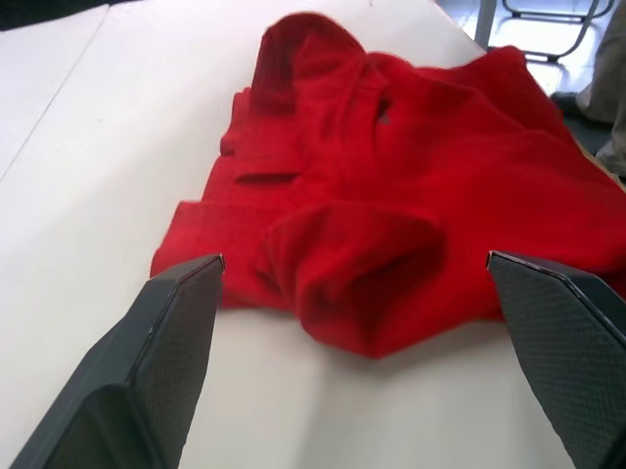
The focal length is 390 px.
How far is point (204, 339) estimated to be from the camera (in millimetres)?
84

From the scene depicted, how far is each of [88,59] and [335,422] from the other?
20.84 inches

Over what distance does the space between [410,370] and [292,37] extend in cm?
21.5

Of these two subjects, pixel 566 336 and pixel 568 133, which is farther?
pixel 568 133

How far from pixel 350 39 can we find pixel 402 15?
0.628 ft

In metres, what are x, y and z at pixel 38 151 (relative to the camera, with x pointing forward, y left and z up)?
(0.337, 0.243, 0.072)

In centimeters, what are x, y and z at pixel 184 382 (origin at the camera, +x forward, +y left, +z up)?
(7.1, 2.4, -2.8)

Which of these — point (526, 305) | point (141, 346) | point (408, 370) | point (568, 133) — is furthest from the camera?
point (568, 133)

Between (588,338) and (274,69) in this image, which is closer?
(588,338)

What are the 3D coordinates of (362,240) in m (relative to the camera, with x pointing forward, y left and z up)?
(0.142, -0.018, -0.003)

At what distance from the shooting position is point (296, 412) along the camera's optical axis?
5.61 inches

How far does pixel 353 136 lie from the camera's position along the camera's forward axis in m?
0.227

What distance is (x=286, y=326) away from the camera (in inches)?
6.46

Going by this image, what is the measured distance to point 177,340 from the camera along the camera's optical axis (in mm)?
69

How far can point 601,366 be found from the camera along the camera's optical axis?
62 mm

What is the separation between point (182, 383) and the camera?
7.1cm

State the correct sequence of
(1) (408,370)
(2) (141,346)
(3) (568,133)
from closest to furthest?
(2) (141,346) → (1) (408,370) → (3) (568,133)

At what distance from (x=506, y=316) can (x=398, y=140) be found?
14.8 centimetres

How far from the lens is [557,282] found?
0.074m

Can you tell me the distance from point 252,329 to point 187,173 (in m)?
0.149

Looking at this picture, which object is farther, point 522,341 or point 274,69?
point 274,69

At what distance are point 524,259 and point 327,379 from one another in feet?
0.293

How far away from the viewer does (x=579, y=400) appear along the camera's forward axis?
0.067 m
